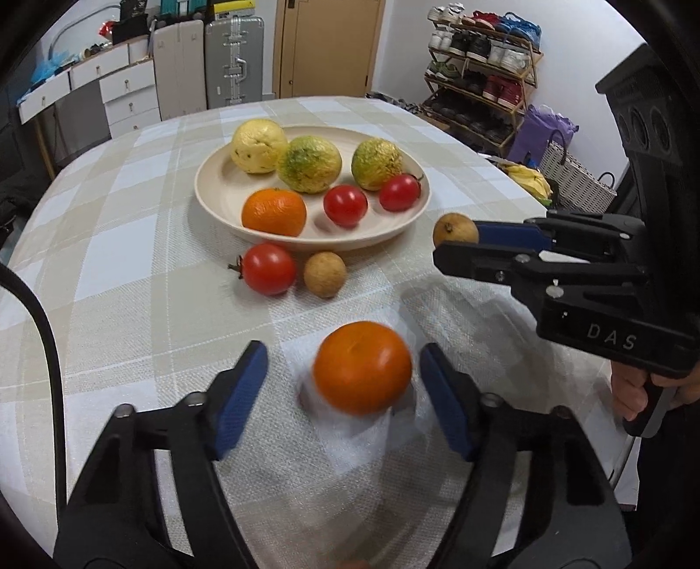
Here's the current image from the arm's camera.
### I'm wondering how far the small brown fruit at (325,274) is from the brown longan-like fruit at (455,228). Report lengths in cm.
The distance is about 7.4 centimetres.

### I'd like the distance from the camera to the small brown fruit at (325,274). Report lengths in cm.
About 14.2 centimetres.

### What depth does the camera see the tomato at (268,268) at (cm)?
The depth is 13.6 centimetres.

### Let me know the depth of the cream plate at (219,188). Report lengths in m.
That's 0.206 metres.

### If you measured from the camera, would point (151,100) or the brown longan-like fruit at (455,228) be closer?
That's the brown longan-like fruit at (455,228).

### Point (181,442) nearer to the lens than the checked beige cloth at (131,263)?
yep

